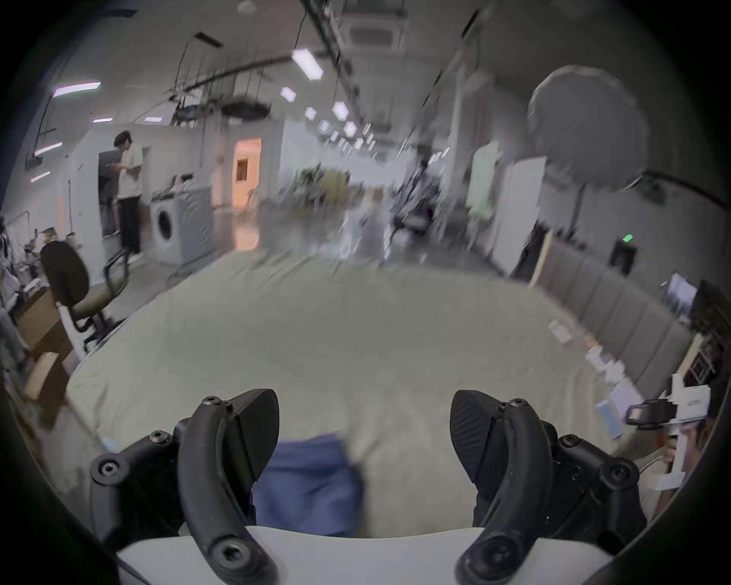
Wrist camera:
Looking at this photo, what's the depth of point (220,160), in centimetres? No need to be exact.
522cm.

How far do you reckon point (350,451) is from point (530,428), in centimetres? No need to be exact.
37cm.

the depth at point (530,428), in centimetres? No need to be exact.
5cm.

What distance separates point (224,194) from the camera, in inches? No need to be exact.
228in.

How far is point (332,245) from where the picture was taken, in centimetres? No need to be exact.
361cm.

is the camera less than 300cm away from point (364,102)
No.

